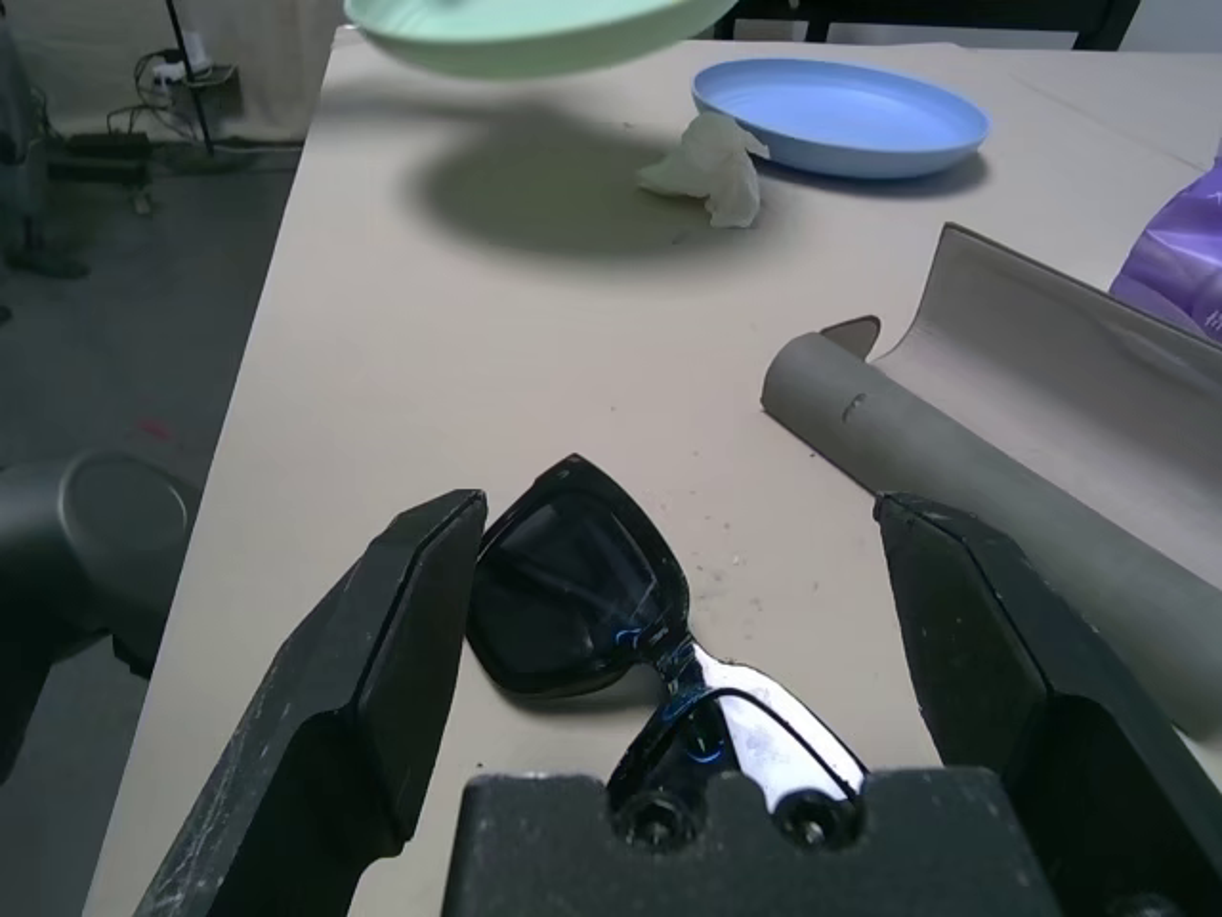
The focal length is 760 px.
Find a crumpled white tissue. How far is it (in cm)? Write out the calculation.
Position in the image: (703, 159)
Endpoints: (695, 197), (734, 123)
Size in pixels = sqrt((734 - 695)^2 + (197 - 123)^2) = 84 px
True size: about 4.0 cm
Distance = focal length * true size / size in pixels = 760 * 4.0 / 84 = 36.2 cm
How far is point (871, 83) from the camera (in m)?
0.543
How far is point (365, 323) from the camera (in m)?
0.282
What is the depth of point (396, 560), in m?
0.100
